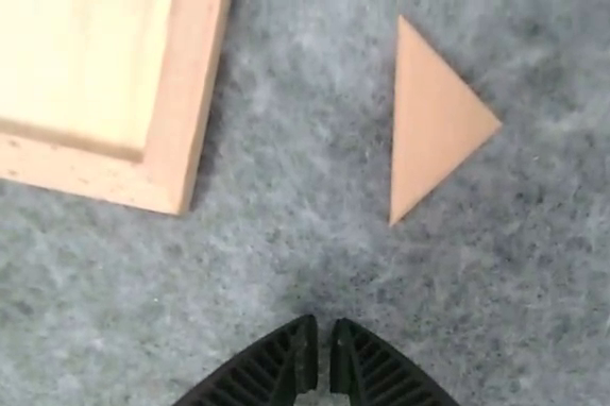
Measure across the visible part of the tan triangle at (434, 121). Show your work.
Actual size ≈ 2.5 cm
Edge pixels: (394, 120), (501, 124)
Size in the image = √((501 − 394)² + (124 − 120)²) = 107 px
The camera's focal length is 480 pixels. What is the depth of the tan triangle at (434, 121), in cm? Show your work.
Depth = focal length × actual size ÷ size in the image = 480 × 2.5 ÷ 107 = 11.2 cm
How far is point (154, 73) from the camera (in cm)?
11.0
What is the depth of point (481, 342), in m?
0.130
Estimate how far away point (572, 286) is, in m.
0.131
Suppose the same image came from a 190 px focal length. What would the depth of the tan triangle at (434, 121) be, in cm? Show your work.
Depth = focal length × actual size ÷ size in the image = 190 × 2.5 ÷ 107 = 4.4 cm
